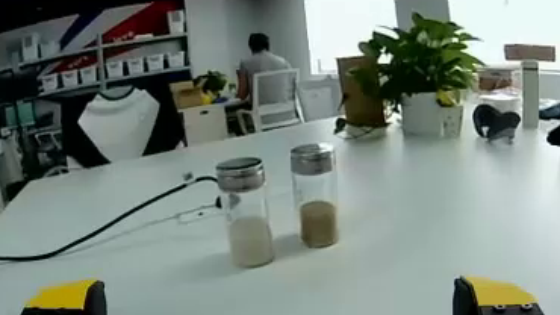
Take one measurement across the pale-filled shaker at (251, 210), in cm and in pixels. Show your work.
True size ≈ 4.7 cm
Endpoints: (225, 214), (267, 209)
Apparent size = sqrt((267 - 225)^2 + (214 - 209)^2) = 42 px
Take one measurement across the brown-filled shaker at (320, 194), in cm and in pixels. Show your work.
True size ≈ 5.4 cm
Endpoints: (293, 196), (337, 193)
Apparent size = sqrt((337 - 293)^2 + (196 - 193)^2) = 44 px
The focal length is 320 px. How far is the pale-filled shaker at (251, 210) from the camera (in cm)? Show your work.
Depth = focal length * true size / apparent size = 320 * 4.7 / 42 = 35.8 cm
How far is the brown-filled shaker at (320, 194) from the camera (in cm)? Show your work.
Depth = focal length * true size / apparent size = 320 * 5.4 / 44 = 39.3 cm
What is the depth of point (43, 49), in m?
3.815
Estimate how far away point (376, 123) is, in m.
1.076
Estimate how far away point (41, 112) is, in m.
3.975
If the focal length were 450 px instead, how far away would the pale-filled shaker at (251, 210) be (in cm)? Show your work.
Depth = focal length * true size / apparent size = 450 * 4.7 / 42 = 50.4 cm
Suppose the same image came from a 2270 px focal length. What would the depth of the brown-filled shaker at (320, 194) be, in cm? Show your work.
Depth = focal length * true size / apparent size = 2270 * 5.4 / 44 = 278.6 cm
